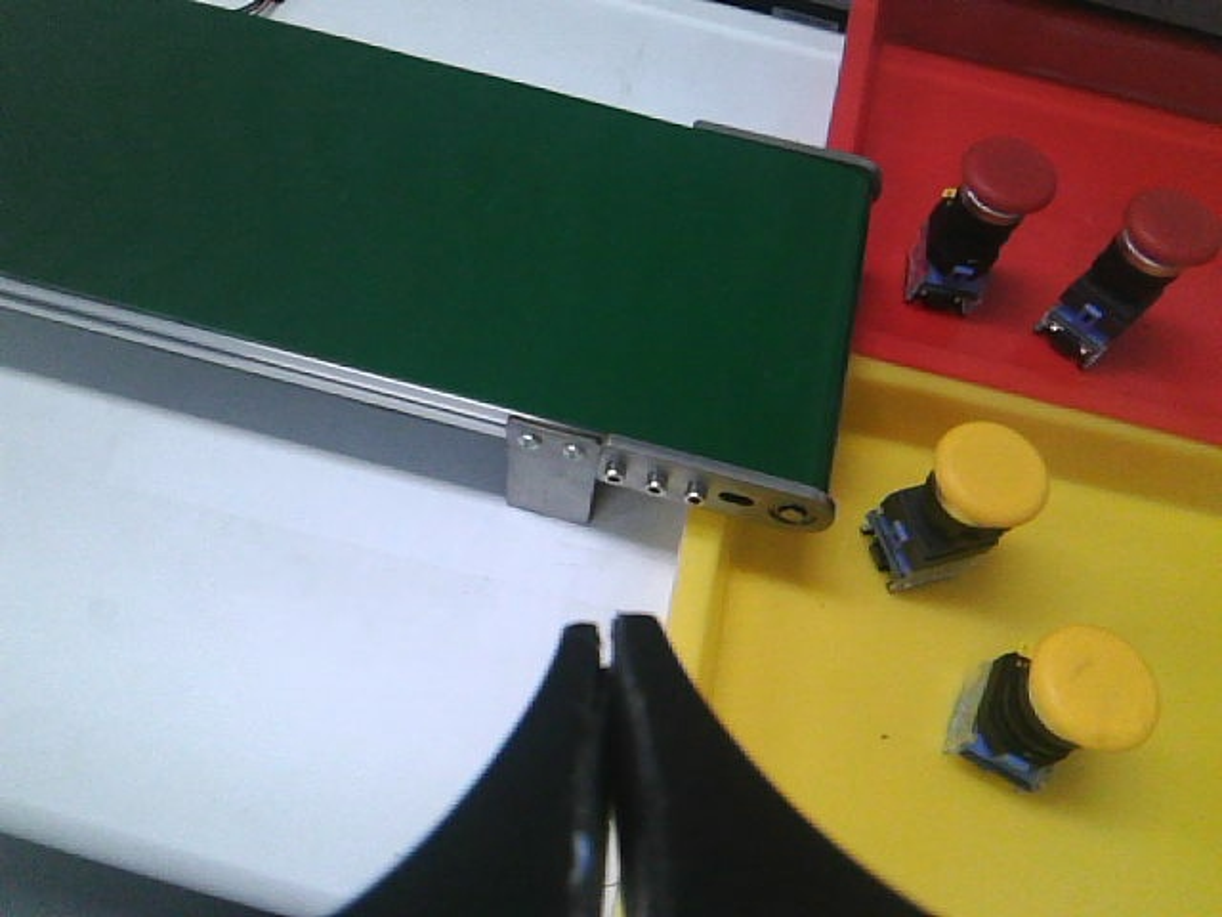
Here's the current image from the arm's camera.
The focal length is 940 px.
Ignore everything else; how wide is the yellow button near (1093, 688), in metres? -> ~0.037 m
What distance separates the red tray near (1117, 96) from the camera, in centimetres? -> ~51.3 cm
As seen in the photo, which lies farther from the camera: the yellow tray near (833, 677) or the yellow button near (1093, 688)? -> The yellow tray
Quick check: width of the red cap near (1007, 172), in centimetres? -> ~3.7 cm
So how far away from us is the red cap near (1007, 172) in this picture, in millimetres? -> ~371 mm
